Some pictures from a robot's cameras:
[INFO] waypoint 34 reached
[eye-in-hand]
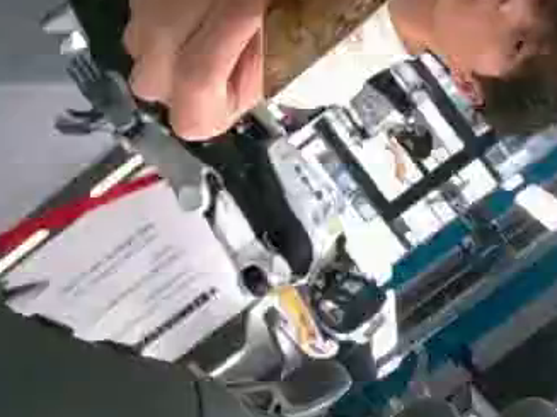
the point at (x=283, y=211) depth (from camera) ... 6.9 ft
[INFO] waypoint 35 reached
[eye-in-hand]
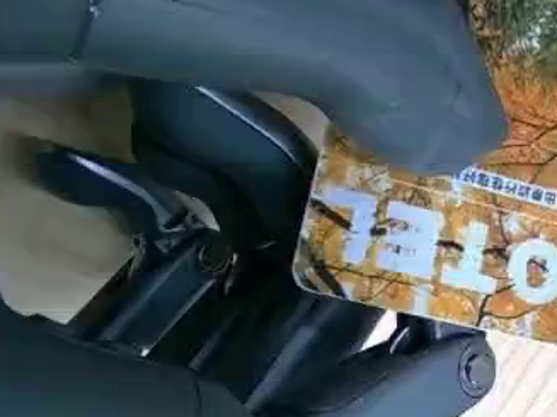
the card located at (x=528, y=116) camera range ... 0.4 ft
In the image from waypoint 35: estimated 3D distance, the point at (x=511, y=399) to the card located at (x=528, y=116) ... 0.4 ft
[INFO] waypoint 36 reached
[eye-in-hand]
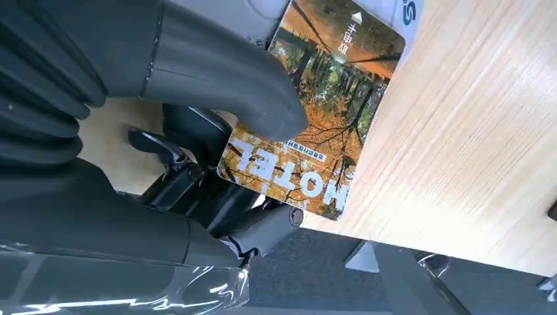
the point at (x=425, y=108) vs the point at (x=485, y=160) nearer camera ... the point at (x=425, y=108)
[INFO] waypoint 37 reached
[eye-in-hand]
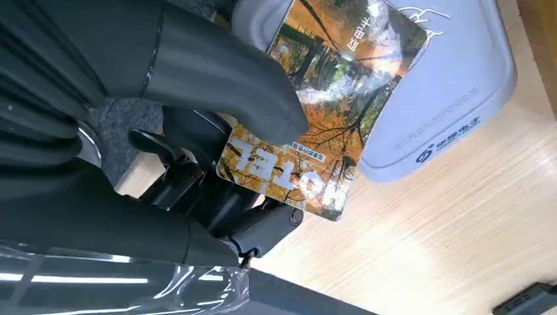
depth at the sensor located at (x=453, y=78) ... 0.5 ft
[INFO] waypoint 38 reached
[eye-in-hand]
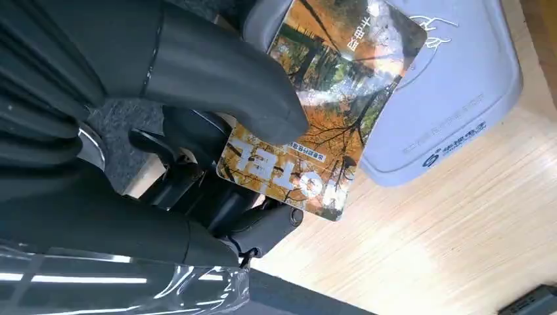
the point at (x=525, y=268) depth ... 1.0 ft
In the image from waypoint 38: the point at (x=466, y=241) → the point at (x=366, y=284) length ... 0.3 ft
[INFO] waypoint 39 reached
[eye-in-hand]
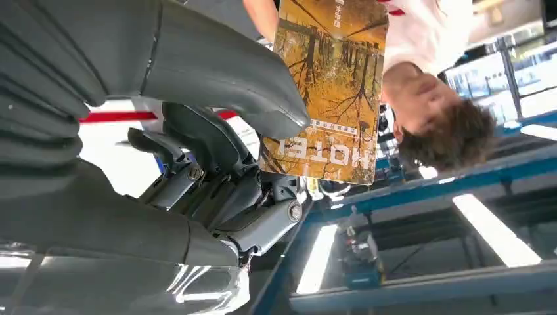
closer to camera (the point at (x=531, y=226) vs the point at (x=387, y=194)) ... the point at (x=531, y=226)
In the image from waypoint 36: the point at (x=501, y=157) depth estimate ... 0.8 ft
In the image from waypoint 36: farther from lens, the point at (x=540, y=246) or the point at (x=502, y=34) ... the point at (x=540, y=246)
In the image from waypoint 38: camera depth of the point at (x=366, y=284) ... 0.9 ft
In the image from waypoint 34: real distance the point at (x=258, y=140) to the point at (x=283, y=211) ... 0.7 ft
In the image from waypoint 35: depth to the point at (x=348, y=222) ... 0.4 ft
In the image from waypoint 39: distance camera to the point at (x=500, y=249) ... 7.2 ft
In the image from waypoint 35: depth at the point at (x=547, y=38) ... 0.4 ft
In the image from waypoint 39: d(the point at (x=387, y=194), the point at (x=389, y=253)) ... 3.6 ft
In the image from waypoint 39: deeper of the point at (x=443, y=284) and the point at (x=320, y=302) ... the point at (x=320, y=302)
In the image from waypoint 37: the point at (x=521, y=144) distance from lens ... 0.6 ft
